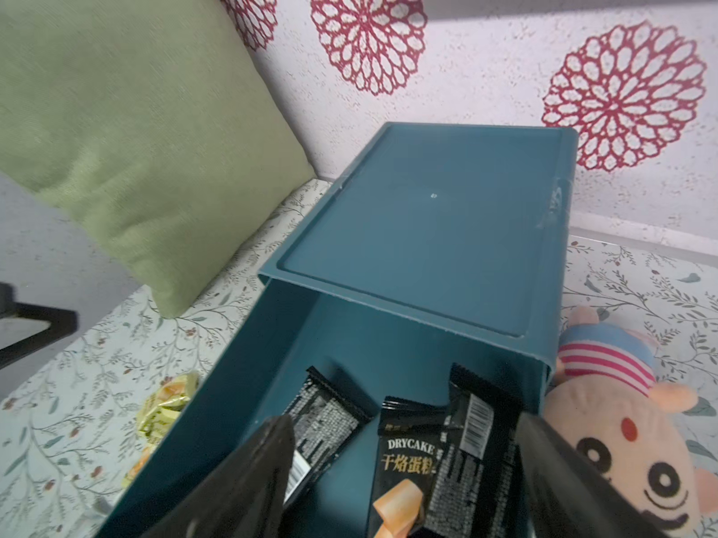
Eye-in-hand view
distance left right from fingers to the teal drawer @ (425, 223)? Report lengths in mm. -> right by 14
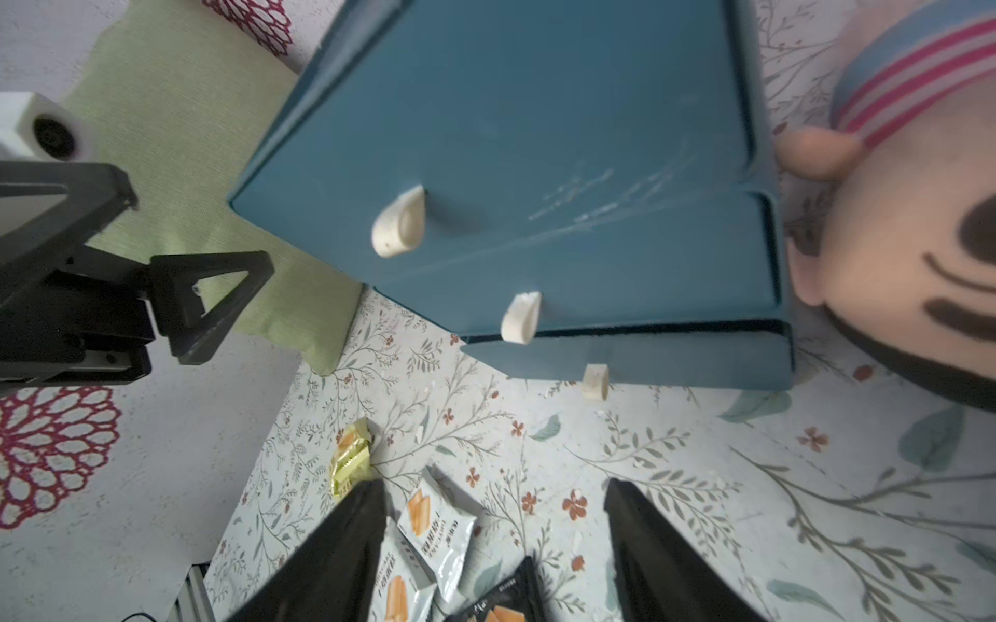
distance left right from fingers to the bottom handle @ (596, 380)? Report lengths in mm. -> right by 60
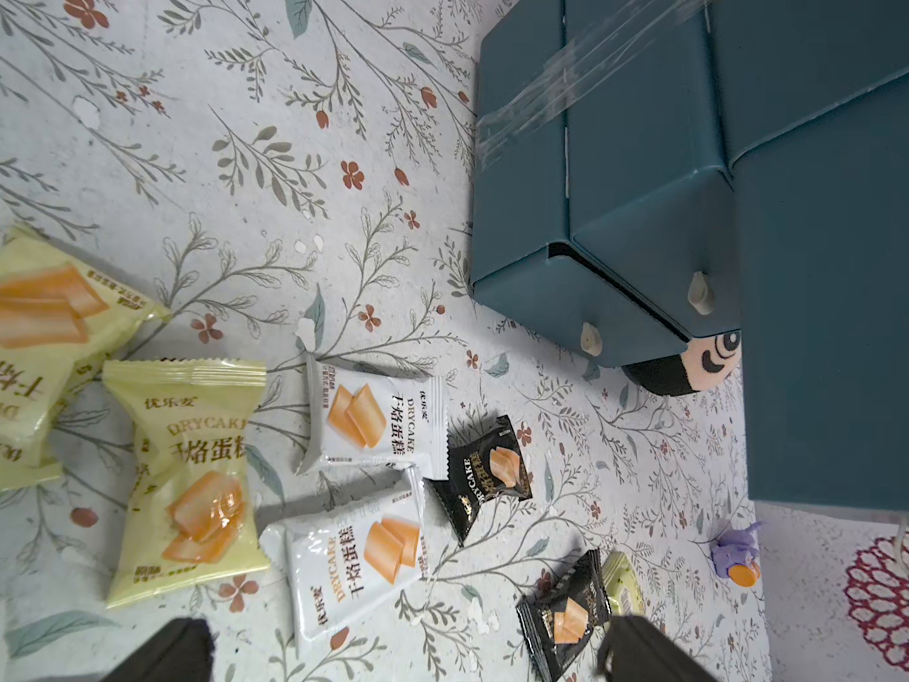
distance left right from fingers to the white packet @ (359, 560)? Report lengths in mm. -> left by 27
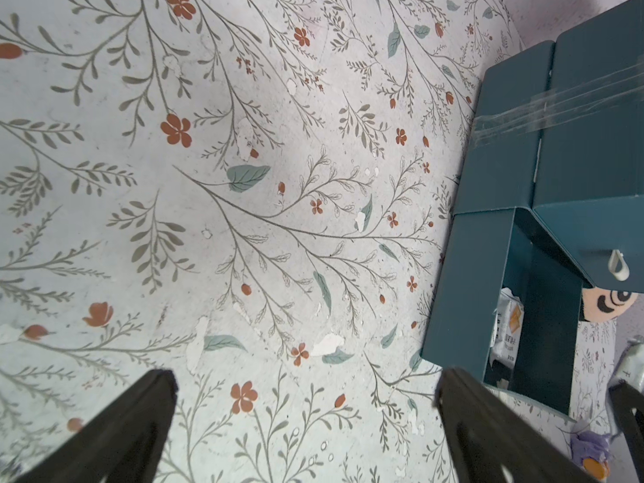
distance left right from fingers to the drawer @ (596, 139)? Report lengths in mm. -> right by 229
